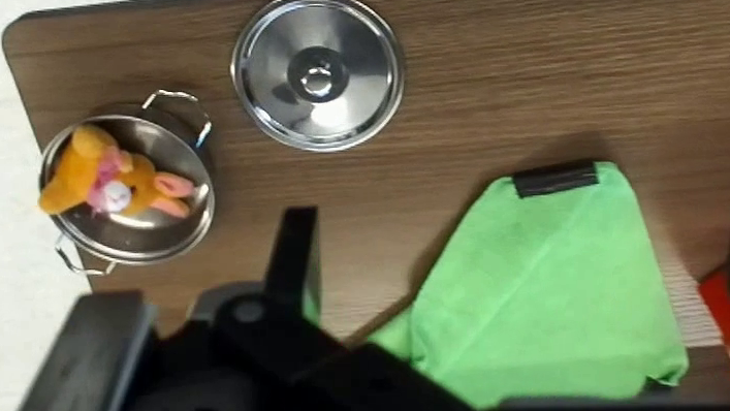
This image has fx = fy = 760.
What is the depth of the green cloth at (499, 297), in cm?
48.6
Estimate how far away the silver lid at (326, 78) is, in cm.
42.1
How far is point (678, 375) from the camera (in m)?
0.517
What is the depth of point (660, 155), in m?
0.446
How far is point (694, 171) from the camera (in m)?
0.451
